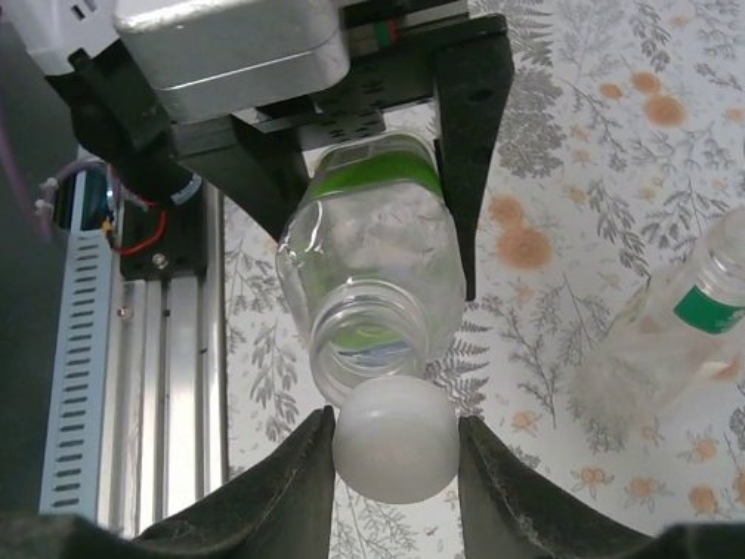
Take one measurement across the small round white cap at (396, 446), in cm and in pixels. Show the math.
Actual span ≈ 3.1 cm
Edges: (396, 376), (396, 503)
Span in pixels = 503 - 376 = 127 px
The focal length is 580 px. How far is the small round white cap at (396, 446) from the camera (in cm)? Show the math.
Depth = focal length × actual span / span in pixels = 580 × 3.1 / 127 = 14.2 cm
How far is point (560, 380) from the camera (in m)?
0.45
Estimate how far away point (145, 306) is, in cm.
47.7
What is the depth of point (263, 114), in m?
0.19
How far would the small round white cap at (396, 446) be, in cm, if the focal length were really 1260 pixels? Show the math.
Depth = focal length × actual span / span in pixels = 1260 × 3.1 / 127 = 30.8 cm
